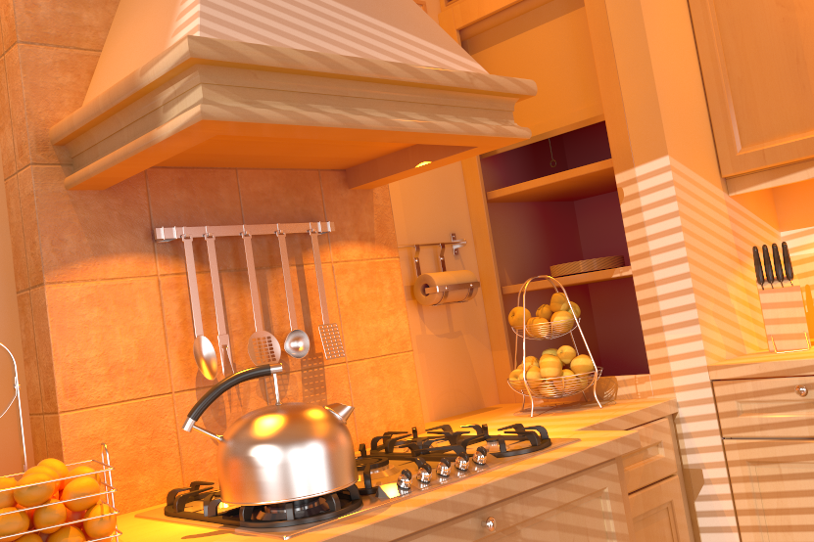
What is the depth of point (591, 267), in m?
2.665
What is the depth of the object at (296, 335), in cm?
206.5
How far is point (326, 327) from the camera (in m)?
2.109
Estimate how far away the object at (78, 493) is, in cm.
139.3
